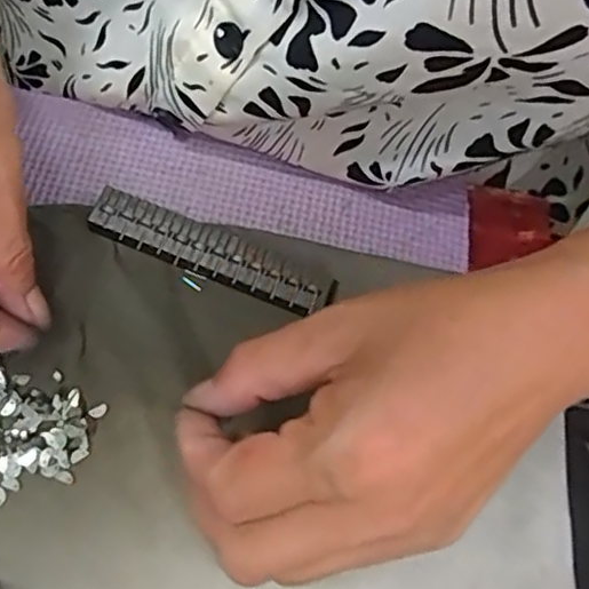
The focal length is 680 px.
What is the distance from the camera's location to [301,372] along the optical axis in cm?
20.5

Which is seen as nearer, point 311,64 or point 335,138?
point 311,64

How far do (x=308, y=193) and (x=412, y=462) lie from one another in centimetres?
15.0

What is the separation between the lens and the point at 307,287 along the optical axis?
26.9cm

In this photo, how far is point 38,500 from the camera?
229 millimetres

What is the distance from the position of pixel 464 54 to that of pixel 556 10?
2.6 centimetres

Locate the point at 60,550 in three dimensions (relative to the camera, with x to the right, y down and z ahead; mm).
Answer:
(-79, 86, 227)

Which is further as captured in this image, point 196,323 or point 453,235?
point 453,235

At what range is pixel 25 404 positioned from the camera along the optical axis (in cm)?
23.6

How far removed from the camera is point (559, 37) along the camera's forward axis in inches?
7.55

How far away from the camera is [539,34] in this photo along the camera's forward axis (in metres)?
0.191

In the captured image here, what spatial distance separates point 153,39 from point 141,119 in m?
0.053

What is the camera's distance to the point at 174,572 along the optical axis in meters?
0.230

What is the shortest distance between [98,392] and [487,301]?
138mm

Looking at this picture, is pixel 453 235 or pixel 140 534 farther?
pixel 453 235

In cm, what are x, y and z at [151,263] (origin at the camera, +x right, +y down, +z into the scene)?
(-5.8, -1.3, 26.7)

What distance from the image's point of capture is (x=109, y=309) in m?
0.256

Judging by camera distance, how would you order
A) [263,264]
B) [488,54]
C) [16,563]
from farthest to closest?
[263,264]
[16,563]
[488,54]

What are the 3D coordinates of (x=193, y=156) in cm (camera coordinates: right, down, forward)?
(-4.5, -6.2, 29.6)

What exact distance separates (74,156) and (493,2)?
18.0 centimetres

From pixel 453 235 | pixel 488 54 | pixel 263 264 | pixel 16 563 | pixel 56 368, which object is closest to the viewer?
pixel 488 54

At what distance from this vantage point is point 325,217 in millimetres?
297

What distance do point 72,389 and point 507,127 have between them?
0.180 m
